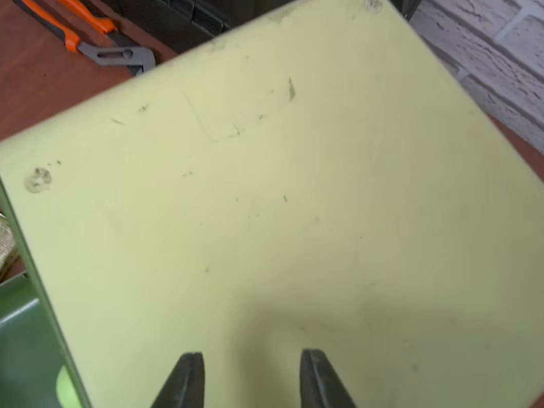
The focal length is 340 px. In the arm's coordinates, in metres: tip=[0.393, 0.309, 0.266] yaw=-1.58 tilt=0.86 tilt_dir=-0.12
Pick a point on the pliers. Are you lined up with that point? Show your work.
Pliers: at (133, 57)
Going straight down, the gripper lands at: (250, 366)
Error right in the picture ≈ -0.122 m
Error up in the picture ≈ 0.290 m
Picture right, in the arm's axes = (cos(yaw), sin(yaw)) = (cos(-1.58), sin(-1.58)) = (-0.009, -1.000)
Picture up, in the arm's axes = (-sin(yaw), cos(yaw)) = (1.000, -0.009)
Move = error right × picture right + error up × picture up = -0.122 × (-0.009, -1.000) + 0.290 × (1.000, -0.009) = (0.291, 0.119) m
New position = tip + move = (0.393, 0.309) + (0.291, 0.119) = (0.684, 0.428) m
Distance to move = √(0.291² + 0.119²) = 0.314 m
Lined up (within 0.02 m)? 0.314 ≥ 0.02, so no
